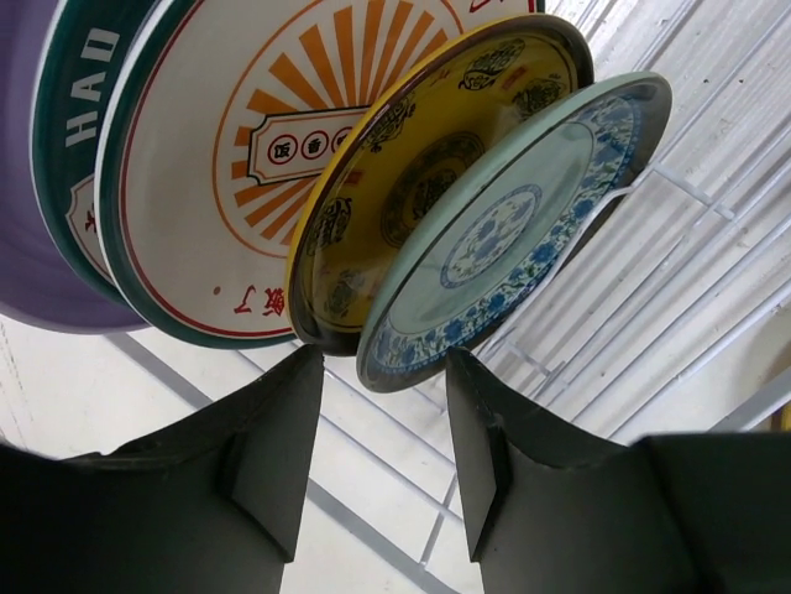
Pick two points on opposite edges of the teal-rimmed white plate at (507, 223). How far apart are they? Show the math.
Physical span ≈ 12.9 cm
Opposite edges: (362, 383), (645, 73)
Span in pixels = √((645 - 362)² + (383 - 73)²) = 420 px
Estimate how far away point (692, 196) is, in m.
0.224
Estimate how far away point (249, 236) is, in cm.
17.9
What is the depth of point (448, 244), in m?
0.167
